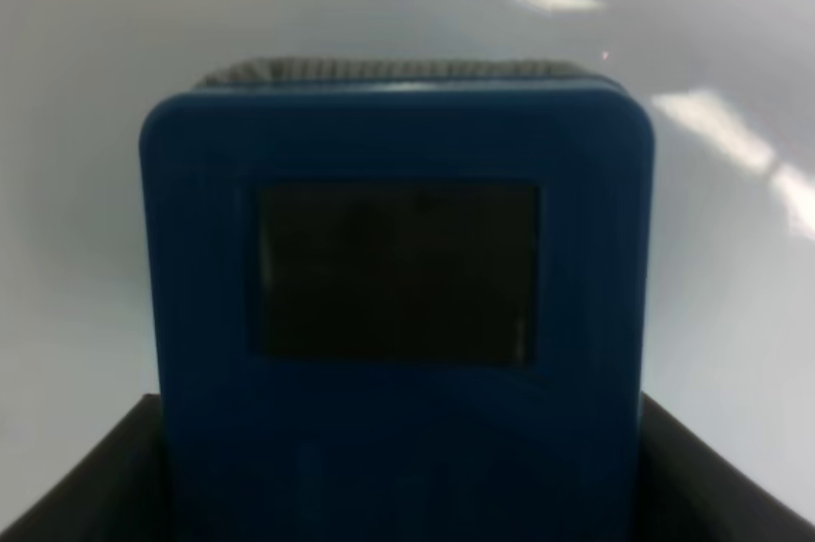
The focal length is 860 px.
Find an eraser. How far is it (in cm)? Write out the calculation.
Location: (396, 343)
Endpoints: (157, 330), (642, 330)
Size in the image = 642 - 157 = 485 px
Physical size ~ 5.7 cm
Depth = focal length * physical size / size in the image = 860 * 5.7 / 485 = 10.1 cm
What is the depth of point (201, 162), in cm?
9.9
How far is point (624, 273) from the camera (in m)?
0.100
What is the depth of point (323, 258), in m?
0.101
